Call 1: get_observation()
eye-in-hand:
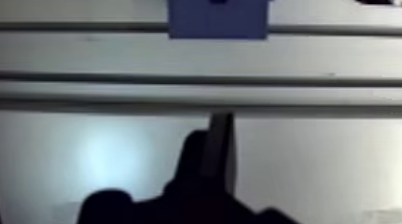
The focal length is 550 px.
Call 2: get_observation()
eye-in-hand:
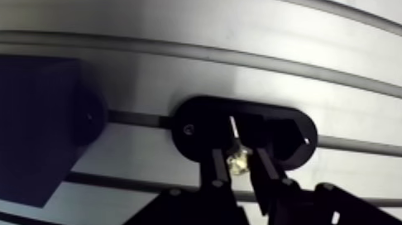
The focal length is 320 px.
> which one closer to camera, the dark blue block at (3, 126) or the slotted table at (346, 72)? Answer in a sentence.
Of the dark blue block at (3, 126) and the slotted table at (346, 72), nearest the camera position is the dark blue block.
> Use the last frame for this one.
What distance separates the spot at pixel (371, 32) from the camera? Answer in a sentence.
Along the camera's viewing axis, the spot at pixel (371, 32) is 21.3 cm out.
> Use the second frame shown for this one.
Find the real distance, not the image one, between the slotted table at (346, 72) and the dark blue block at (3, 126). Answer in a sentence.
The straight-line distance between the slotted table at (346, 72) and the dark blue block at (3, 126) is 22.6 cm.
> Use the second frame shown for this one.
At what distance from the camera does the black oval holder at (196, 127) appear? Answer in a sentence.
The picture puts the black oval holder at (196, 127) at a depth of 20.8 cm.
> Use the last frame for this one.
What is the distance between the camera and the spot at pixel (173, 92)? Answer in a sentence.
Relative to the camera, the spot at pixel (173, 92) sits at a depth of 21.2 cm.
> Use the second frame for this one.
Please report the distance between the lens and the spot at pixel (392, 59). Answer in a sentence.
Looking through the camera, the spot at pixel (392, 59) is about 21.9 cm away.
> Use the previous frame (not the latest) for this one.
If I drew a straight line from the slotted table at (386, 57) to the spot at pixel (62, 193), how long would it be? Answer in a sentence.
Going straight from the slotted table at (386, 57) to the spot at pixel (62, 193) covers 34.9 cm.
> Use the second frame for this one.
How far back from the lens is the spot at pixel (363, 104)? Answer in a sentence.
The z-distance from the camera to the spot at pixel (363, 104) is 22.5 cm.
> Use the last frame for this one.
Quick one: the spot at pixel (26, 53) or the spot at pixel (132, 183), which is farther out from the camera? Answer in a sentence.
Of the spot at pixel (132, 183) and the spot at pixel (26, 53), the one sitting further away is the spot at pixel (132, 183).
